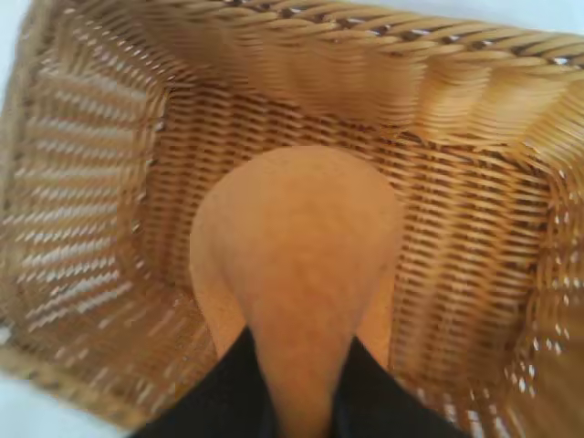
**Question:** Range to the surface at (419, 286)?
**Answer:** 24.0 cm

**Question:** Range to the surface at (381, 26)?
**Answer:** 17.2 cm

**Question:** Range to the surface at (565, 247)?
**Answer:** 21.3 cm

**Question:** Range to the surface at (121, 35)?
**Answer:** 23.0 cm

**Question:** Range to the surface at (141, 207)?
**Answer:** 27.8 cm

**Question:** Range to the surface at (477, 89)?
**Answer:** 18.3 cm

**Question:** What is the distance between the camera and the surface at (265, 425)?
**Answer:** 6.6 cm

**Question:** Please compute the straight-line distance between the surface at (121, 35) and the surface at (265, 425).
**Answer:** 21.5 cm

